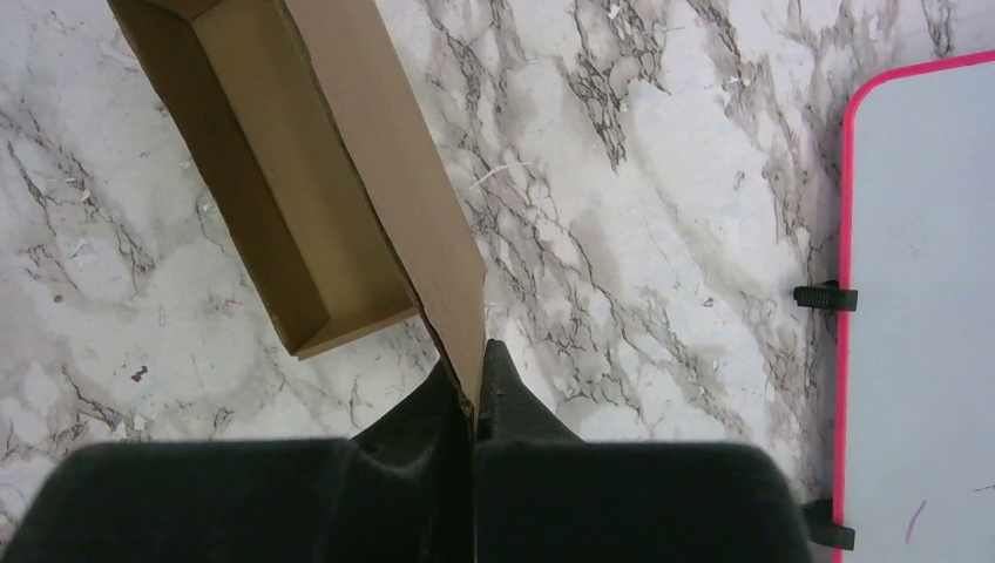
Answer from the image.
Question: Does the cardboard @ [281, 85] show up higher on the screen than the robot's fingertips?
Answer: yes

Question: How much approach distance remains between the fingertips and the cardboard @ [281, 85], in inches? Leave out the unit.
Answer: 6.3

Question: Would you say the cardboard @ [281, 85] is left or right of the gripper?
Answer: left

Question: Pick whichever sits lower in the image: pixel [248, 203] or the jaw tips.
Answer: the jaw tips

